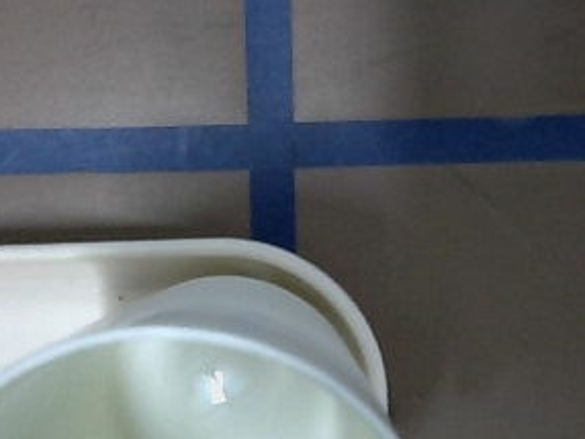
**how far away is point [52, 427] from the camera in this shot
(in millimeters) Digits only.**
183

**Tell me the distance from the camera to point [322, 152]. (in millimeters) Digits only.**
206

**How far is point [146, 164] from me, looking through this camera in millimeters? Digits only.**
208

**Quick one: depth of point [162, 227] in millimeters? Digits only.**
210

